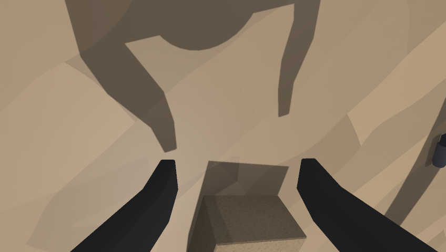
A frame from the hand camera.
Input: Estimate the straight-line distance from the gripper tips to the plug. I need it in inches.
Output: approx. 9.8 inches
